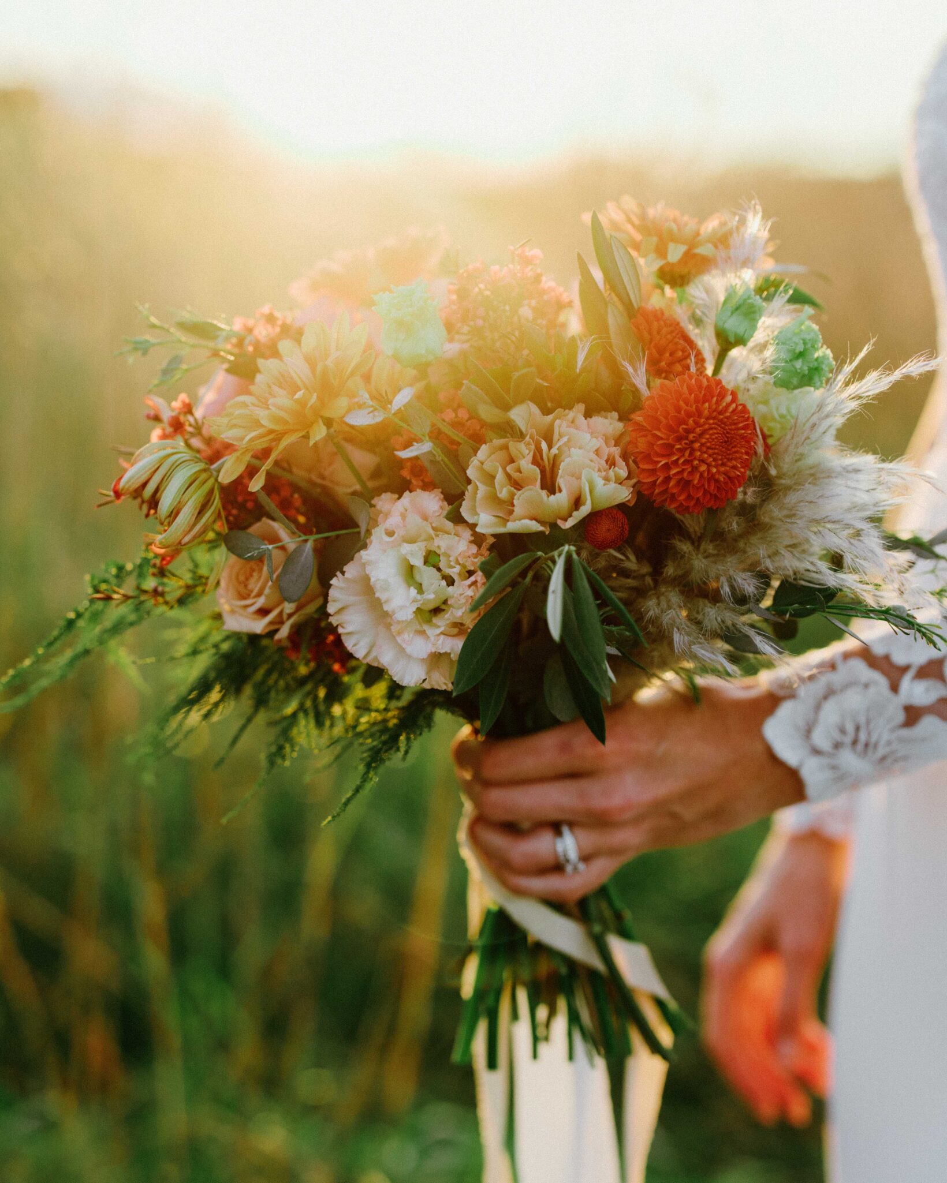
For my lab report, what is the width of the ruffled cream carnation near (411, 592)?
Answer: Somewhere near 7.4 centimetres.
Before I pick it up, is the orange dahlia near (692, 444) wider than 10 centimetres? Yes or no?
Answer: No.
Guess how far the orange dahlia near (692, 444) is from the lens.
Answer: Close to 39.9 centimetres.
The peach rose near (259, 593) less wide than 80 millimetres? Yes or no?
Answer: Yes.
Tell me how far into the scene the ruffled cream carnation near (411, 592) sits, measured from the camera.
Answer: I'd say 41.8 centimetres.
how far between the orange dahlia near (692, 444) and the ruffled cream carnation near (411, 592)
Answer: 11.5 centimetres
